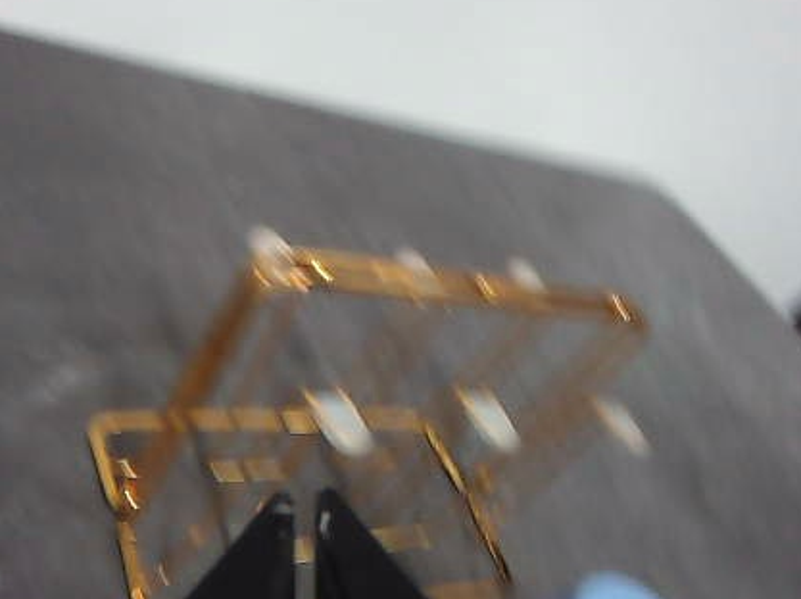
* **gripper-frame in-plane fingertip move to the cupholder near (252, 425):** Left by 3.1 cm, down by 17.0 cm
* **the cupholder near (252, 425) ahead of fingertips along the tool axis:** 34.7 cm
